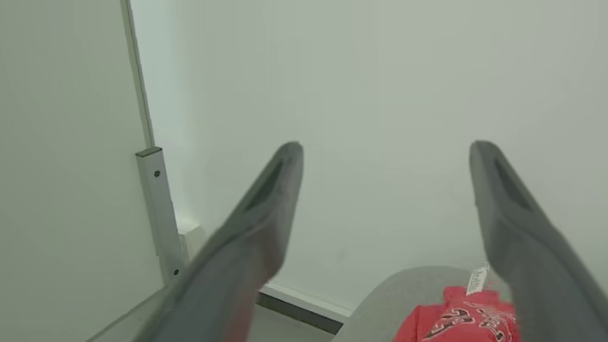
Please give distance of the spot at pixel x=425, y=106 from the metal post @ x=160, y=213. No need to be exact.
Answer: 23 in
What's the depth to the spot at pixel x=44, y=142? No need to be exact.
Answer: 28 in
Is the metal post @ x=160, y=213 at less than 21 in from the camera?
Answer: nope
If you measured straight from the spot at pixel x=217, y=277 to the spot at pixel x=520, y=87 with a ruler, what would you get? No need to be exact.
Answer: 21 in
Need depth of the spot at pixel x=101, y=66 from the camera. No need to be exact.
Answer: 30 in
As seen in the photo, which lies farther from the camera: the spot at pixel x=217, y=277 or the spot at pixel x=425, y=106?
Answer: the spot at pixel x=425, y=106
